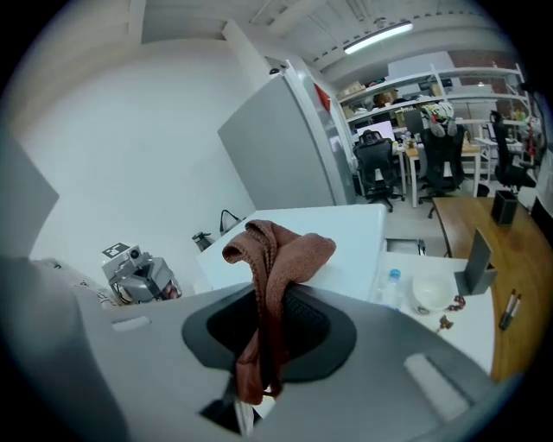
Prompt: Estimate how far pixel [263, 228] lies from pixel [259, 214] in the physical scene.
Response: 399 mm

Prompt: Compared to pixel [287, 265], how much farther from the lens is pixel [326, 114]?
Response: 398 mm

Prompt: Distance of pixel [263, 228] from the lens?
Response: 112 mm

Prompt: What's the camera's distance to pixel [238, 163]?
Response: 733 mm

Prompt: For pixel [259, 214] and pixel [162, 222], which is farther from the camera?
Response: Pixel [162, 222]

Prompt: Could you estimate how far pixel [306, 299] is from the camera?
Response: 72 mm

